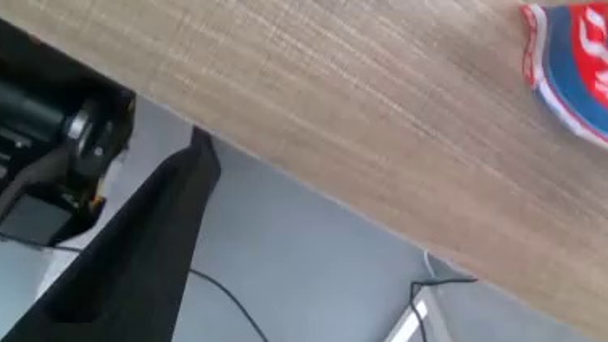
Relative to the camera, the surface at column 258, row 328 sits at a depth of one thousand two hundred seventeen millimetres.
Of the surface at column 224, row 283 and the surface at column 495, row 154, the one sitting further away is the surface at column 224, row 283.
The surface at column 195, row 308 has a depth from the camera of one thousand one hundred ninety-five millimetres.
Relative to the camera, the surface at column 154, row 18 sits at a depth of two hundred eighty millimetres.
